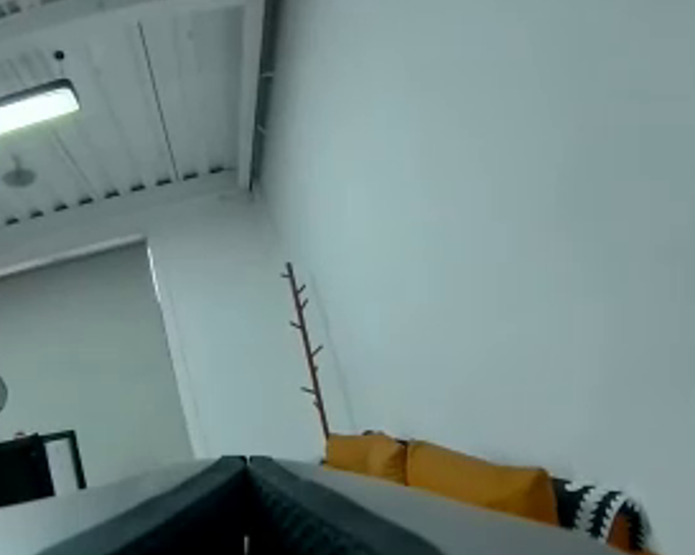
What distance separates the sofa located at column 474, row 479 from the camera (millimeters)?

842 millimeters

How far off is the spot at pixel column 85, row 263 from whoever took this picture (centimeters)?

286.1 centimeters

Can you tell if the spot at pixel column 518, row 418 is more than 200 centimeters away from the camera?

No

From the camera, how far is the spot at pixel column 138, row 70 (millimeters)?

1812 millimeters

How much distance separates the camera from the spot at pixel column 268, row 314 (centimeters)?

295.7 centimeters

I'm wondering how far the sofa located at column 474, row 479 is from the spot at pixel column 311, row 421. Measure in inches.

83.4 inches

